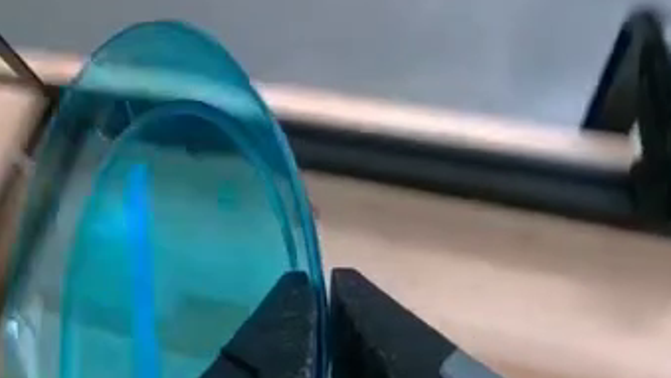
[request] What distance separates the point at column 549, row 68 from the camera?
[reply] The camera is 1360 mm from the point at column 549, row 68.
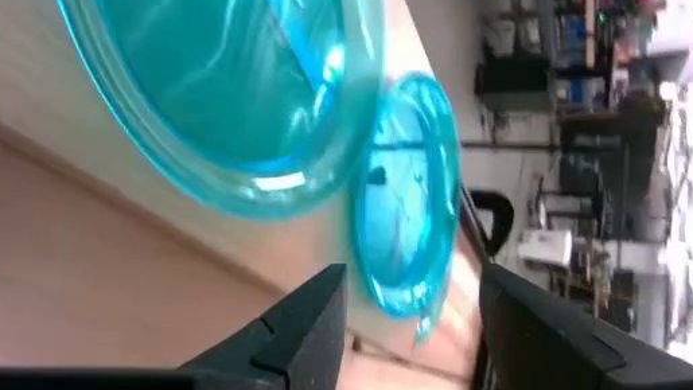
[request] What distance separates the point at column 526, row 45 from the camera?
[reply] The camera is 3959 mm from the point at column 526, row 45.
